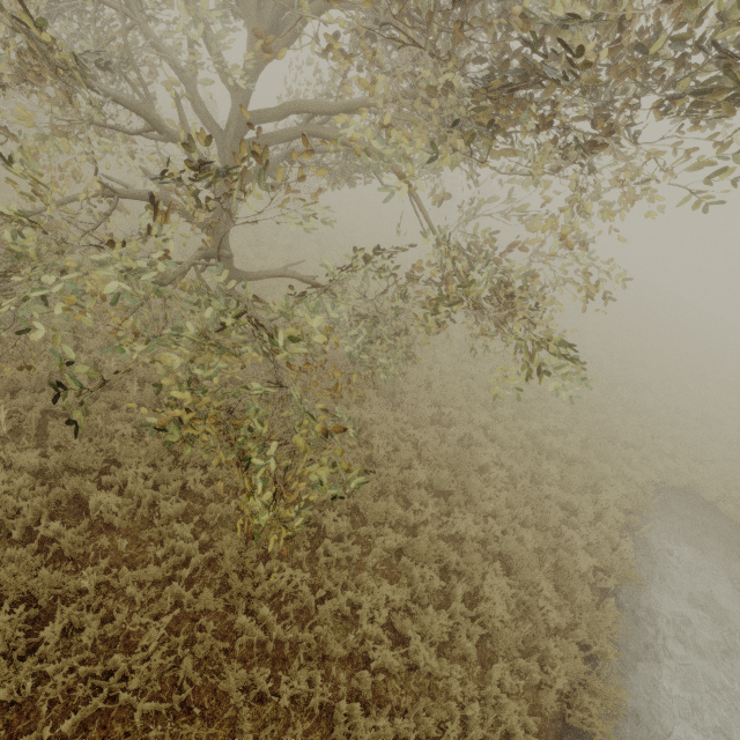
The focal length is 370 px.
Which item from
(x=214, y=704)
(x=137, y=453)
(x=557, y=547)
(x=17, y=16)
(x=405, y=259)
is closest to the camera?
(x=17, y=16)

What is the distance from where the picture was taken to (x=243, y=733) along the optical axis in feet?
15.1

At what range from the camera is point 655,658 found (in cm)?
737

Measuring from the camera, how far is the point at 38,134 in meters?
3.67

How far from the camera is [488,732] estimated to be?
5.45 metres

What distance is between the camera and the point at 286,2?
5.14 metres

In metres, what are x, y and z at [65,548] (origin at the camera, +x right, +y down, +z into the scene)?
(-4.29, 2.52, 5.21)

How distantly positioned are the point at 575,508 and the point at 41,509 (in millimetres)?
11042

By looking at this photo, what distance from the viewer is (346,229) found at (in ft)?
67.1

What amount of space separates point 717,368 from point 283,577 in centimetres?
2916

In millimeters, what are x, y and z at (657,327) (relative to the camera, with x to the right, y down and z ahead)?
(20178, -2964, 25984)

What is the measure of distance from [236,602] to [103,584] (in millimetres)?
1872

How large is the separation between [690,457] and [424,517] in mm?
11330

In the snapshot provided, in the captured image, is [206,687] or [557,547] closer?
[206,687]

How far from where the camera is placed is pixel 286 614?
5742 millimetres

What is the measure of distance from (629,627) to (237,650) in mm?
7804

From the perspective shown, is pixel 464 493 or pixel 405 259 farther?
pixel 405 259

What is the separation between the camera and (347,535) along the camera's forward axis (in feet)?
23.2

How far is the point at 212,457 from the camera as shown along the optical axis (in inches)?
269

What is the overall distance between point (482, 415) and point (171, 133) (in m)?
9.59

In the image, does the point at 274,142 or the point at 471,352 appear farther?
the point at 471,352

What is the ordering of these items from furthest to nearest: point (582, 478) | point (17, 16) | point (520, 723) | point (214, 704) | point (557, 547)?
point (582, 478), point (557, 547), point (520, 723), point (214, 704), point (17, 16)

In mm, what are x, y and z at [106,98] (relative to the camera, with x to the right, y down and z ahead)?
(-3244, -3343, 4562)
